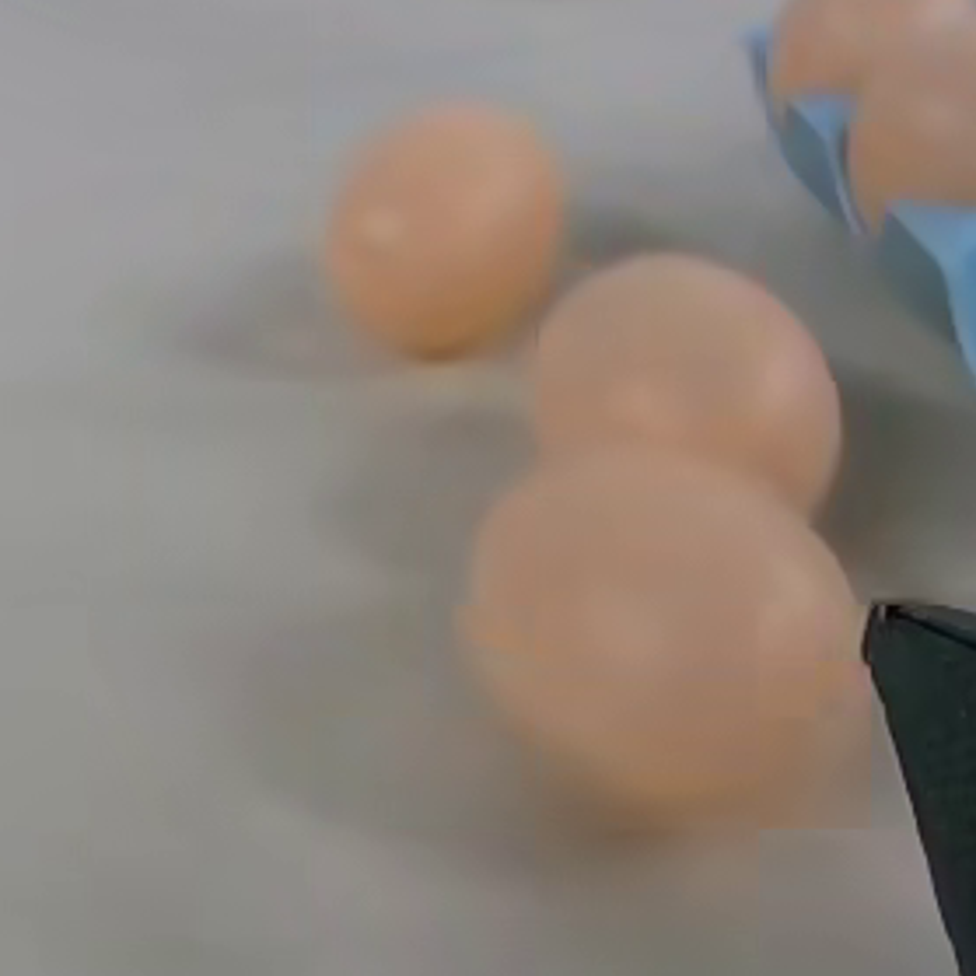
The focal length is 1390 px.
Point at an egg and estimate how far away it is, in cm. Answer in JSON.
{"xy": [673, 355], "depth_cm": 18.5}
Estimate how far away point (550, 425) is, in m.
0.199
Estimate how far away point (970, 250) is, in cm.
19.9
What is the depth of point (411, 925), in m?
0.149
